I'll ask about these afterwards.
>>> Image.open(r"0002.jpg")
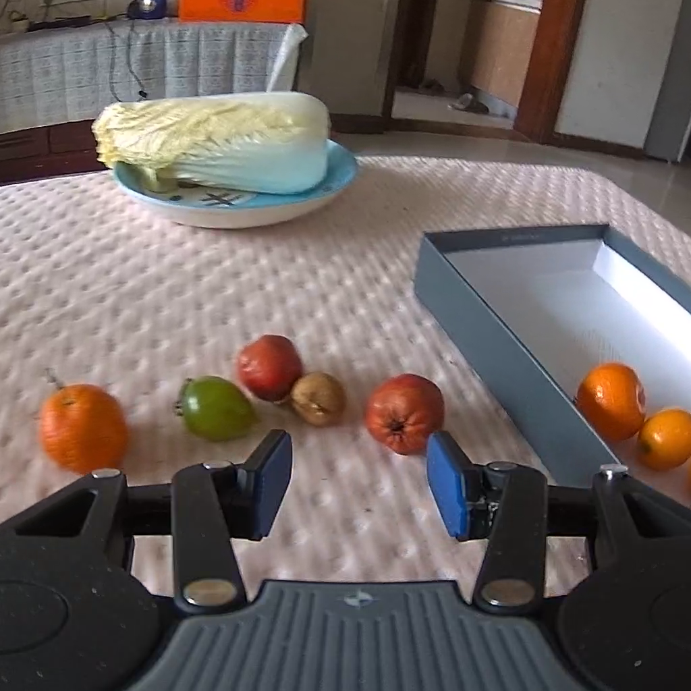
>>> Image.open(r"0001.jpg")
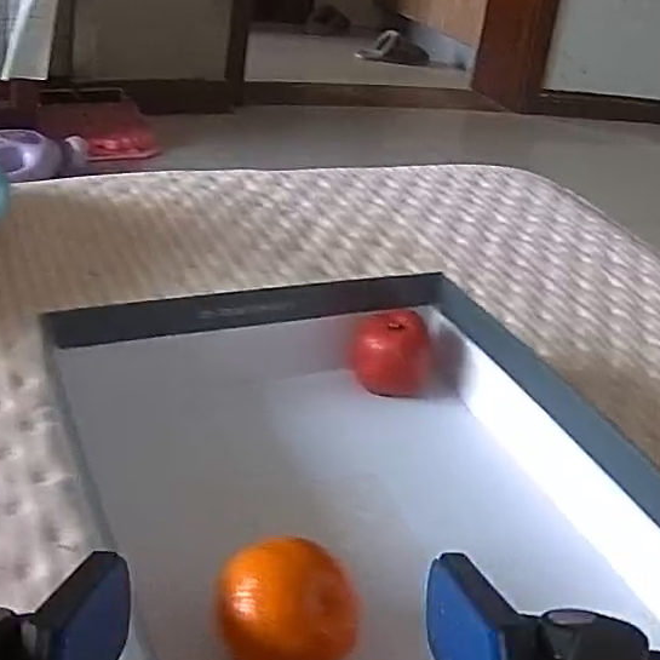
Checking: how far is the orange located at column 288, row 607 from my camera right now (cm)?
22.5 cm.

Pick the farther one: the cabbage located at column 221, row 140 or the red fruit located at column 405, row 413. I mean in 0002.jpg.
The cabbage is deeper.

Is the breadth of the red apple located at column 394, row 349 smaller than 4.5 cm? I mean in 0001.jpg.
Yep.

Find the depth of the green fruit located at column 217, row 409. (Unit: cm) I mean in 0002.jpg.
20.1 cm from the camera.

